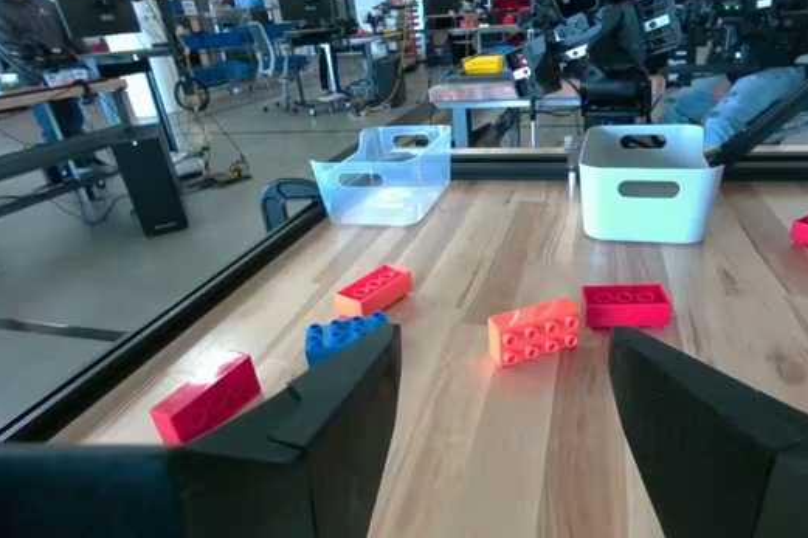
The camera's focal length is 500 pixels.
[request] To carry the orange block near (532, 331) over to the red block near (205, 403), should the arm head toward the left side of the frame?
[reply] yes
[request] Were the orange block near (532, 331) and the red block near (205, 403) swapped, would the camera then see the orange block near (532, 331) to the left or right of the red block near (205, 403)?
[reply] left
